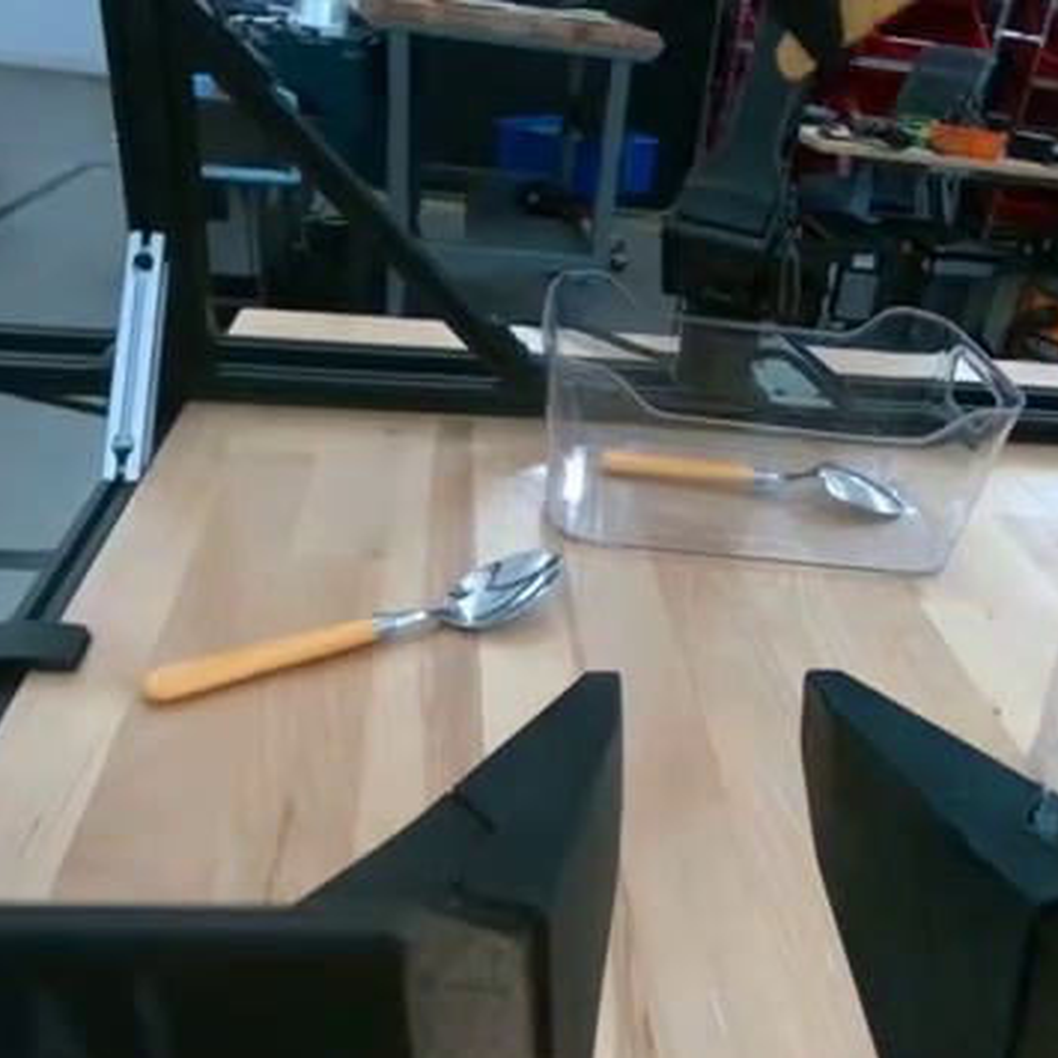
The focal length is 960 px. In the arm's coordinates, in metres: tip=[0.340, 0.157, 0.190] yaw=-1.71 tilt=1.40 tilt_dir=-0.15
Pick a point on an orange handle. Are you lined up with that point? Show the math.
Orange handle: at (236, 666)
Where the gripper would land, going straight down: below the image
Error right in the image ≈ -0.157 m
Error up in the image ≈ 0.227 m
Image right, in the arm's axes = (cos(yaw), sin(yaw)) = (cos(-1.71), sin(-1.71)) = (-0.139, -0.990)
Image up, in the arm's axes = (-sin(yaw), cos(yaw)) = (0.990, -0.139)
Move = error right * image right + error up * image up = -0.157 * (-0.139, -0.990) + 0.227 * (0.990, -0.139) = (0.247, 0.124) m
Target = tip + move = (0.340, 0.157) + (0.247, 0.124) = (0.587, 0.281) m
Distance to move = sqrt(0.247^2 + 0.124^2) = 0.276 m
Lined up (within 0.02 m)? 0.276 >= 0.02, so no
